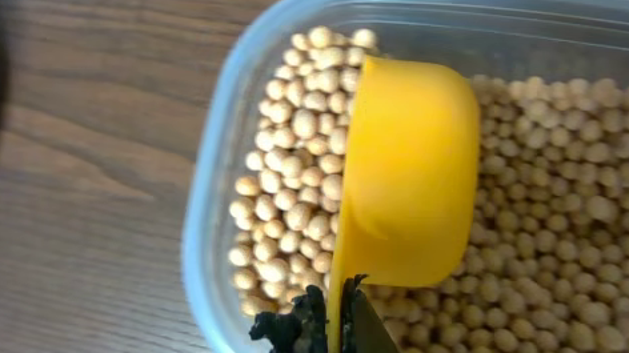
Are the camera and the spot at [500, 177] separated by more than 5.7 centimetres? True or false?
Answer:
true
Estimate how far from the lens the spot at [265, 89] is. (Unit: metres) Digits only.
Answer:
0.128
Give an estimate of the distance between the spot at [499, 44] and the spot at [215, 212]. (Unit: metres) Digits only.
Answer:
0.093
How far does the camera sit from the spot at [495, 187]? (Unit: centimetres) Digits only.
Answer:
13.4
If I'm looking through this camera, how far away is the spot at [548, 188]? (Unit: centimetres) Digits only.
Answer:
13.1
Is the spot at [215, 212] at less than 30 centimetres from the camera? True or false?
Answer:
true
